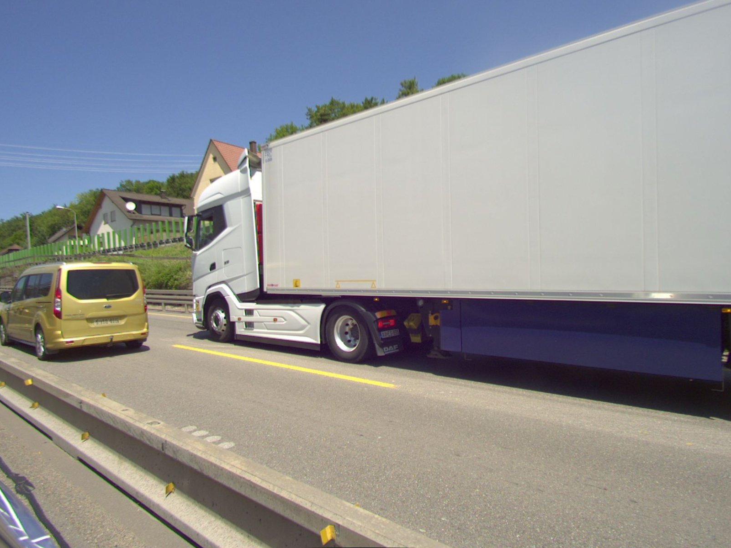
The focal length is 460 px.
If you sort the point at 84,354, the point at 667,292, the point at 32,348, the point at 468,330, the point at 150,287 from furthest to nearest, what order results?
the point at 32,348
the point at 150,287
the point at 84,354
the point at 468,330
the point at 667,292

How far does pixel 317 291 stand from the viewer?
313 inches

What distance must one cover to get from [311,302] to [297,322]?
0.69 metres

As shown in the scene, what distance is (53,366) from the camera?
7.92 m

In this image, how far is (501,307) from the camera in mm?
7939

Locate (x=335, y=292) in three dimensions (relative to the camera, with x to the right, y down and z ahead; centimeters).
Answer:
(-50, 29, 763)

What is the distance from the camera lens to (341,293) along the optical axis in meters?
7.76

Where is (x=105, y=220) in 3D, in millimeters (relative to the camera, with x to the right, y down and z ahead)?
(-33614, -6767, 58885)

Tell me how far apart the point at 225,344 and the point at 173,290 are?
8.26 ft

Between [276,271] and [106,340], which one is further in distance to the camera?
[276,271]

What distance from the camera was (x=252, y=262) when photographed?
923 centimetres

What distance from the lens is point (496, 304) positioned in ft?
26.6

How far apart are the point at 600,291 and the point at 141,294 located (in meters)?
6.91

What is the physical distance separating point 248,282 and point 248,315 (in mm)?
662

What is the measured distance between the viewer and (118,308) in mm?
7311

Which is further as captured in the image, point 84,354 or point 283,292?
point 283,292

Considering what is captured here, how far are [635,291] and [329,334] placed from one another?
183 inches

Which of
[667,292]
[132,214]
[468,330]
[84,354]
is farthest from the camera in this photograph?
[132,214]

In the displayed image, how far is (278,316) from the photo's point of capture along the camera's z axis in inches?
342

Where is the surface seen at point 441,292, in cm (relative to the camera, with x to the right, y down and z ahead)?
(104, 25, 630)

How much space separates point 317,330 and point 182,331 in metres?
2.47

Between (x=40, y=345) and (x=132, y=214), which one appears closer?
(x=40, y=345)

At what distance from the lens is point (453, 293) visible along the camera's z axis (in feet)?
20.2
